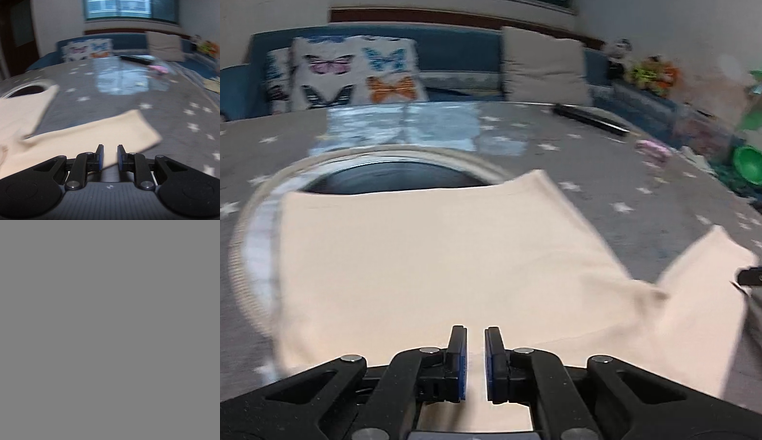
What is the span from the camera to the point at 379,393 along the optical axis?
0.241 ft

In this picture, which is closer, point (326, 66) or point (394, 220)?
point (394, 220)

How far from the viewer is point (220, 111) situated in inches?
36.05

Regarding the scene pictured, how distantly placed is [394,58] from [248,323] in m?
1.577

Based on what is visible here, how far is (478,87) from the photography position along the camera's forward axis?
1996 millimetres

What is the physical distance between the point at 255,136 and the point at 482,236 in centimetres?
37.9

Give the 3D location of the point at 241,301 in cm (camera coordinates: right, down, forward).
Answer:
(-18.1, 5.6, 20.8)

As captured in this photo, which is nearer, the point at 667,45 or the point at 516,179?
the point at 516,179

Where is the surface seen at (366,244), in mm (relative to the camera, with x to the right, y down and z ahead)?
(-102, 19, 281)

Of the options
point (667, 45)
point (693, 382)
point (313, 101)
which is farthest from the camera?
point (667, 45)

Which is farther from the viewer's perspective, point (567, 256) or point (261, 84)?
point (261, 84)

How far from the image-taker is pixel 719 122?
170.7 centimetres

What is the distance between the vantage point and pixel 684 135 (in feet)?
6.055

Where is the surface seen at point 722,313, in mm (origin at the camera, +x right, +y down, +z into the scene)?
(225, 85, 284)

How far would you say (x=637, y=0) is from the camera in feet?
7.124

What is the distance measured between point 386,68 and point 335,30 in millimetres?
439

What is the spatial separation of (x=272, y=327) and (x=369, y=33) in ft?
5.933

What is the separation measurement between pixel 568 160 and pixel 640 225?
161mm

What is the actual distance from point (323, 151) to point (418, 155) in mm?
124

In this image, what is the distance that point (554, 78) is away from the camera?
6.697 ft

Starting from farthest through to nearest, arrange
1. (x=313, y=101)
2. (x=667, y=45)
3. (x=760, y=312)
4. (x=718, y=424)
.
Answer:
(x=667, y=45), (x=313, y=101), (x=760, y=312), (x=718, y=424)

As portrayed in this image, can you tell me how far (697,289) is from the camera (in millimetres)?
305

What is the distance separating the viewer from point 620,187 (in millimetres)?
475
